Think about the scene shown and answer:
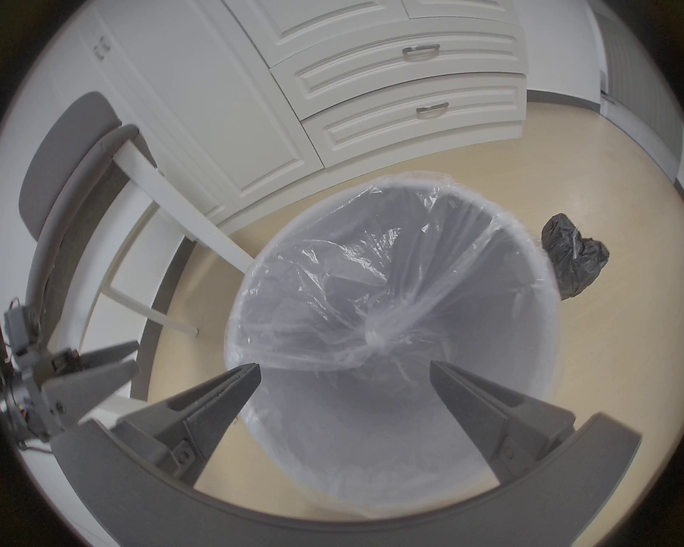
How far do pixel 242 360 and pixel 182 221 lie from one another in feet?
0.561

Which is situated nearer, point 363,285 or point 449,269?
point 449,269

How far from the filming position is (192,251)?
98.1cm

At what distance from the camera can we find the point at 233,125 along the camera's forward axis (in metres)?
0.424

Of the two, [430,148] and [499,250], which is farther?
[430,148]

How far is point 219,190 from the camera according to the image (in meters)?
0.613

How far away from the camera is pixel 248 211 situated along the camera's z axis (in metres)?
0.725

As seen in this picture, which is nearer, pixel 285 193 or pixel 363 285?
pixel 363 285

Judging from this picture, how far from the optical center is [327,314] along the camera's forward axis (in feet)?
0.575

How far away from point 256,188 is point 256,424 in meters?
0.740

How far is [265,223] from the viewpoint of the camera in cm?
72.4

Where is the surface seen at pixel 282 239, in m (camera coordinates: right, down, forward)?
(-0.058, -0.034, 0.175)

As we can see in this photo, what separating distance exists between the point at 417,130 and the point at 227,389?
2.379ft

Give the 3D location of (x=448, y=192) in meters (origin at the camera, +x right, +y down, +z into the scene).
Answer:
(0.081, -0.062, 0.121)

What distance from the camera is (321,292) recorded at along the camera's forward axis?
176 mm

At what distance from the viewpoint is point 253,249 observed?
660mm

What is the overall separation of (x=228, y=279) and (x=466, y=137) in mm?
1021

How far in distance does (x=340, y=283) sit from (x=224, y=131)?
0.648 meters

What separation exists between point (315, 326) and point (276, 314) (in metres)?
0.038

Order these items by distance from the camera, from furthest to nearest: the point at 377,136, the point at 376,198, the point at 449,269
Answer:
the point at 377,136 → the point at 376,198 → the point at 449,269

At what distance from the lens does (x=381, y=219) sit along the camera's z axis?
162 millimetres

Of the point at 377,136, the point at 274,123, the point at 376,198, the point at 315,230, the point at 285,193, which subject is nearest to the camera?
the point at 376,198

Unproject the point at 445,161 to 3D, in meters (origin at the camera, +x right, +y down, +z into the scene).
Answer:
(0.348, -0.378, 0.508)
